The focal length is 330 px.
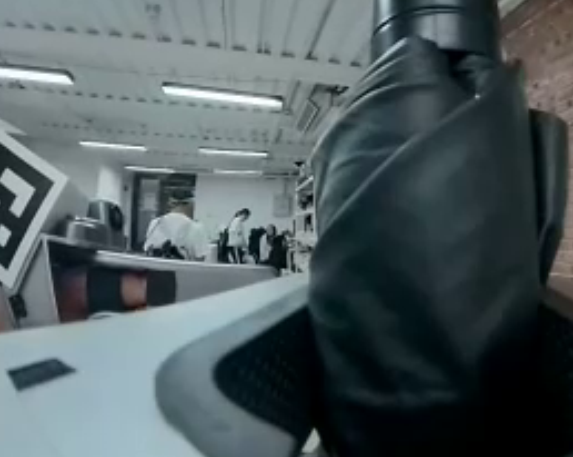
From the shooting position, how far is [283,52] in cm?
305.1

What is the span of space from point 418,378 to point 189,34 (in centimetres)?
344.5

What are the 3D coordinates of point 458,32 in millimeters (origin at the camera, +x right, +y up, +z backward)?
(43, 52, -70)

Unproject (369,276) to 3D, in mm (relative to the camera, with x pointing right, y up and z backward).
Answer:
(17, -11, -72)

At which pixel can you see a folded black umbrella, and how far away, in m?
(425, 265), 0.066 m

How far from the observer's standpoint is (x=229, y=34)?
2821 millimetres

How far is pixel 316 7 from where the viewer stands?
2.24 m

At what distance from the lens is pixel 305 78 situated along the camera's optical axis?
3.21 metres

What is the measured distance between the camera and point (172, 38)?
2.99 m

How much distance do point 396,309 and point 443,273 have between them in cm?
1.2

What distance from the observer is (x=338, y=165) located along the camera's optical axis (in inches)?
3.18

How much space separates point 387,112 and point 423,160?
17mm

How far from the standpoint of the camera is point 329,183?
0.273 feet

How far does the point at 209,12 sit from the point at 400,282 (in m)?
3.05

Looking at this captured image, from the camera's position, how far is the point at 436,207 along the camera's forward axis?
63 mm
